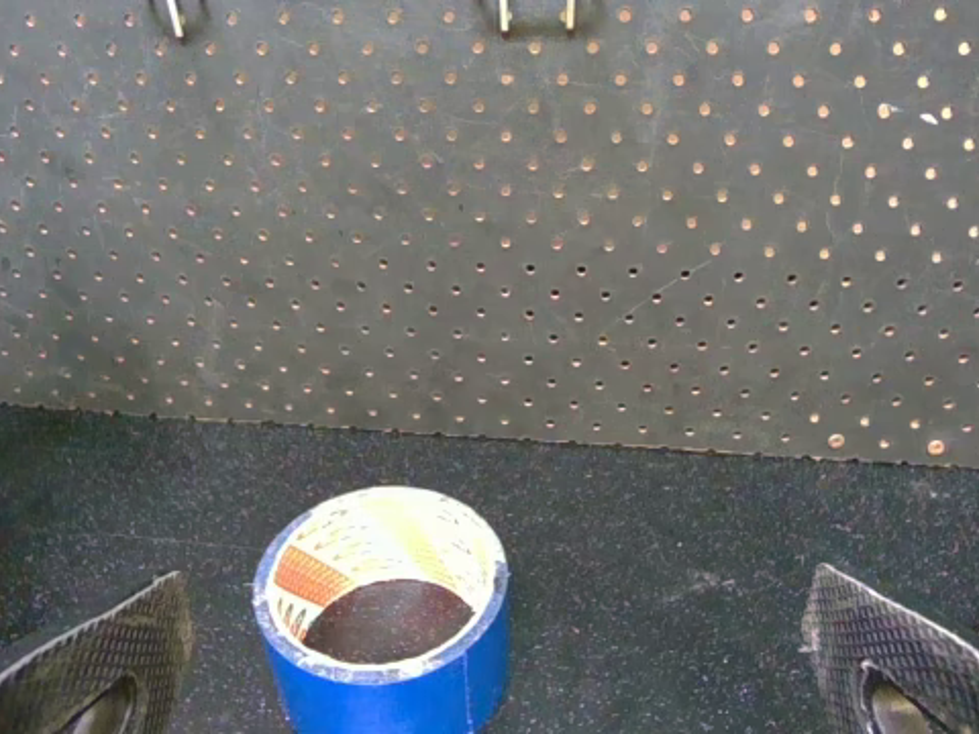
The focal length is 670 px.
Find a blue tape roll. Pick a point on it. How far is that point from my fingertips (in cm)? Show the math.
Where the fingertips would meet: pixel (500, 578), depth ≈ 9.9 cm
Blue tape roll: pixel (435, 692), depth ≈ 21.6 cm
Ahead = object depth - fingertip depth = 21.6 - 9.9 = 11.7 cm
Right of the fingertips ≈ -2.1 cm
Down from the fingertips ≈ 7.3 cm
Total distance = √(ahead² + right² + down²) = √(11.7² + (-2.1)² + 7.3²) = 13.9 cm
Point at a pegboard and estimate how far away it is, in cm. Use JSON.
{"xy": [739, 227], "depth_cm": 31.4}
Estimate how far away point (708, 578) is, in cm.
29.4
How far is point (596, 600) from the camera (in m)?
0.285
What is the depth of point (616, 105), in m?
0.297
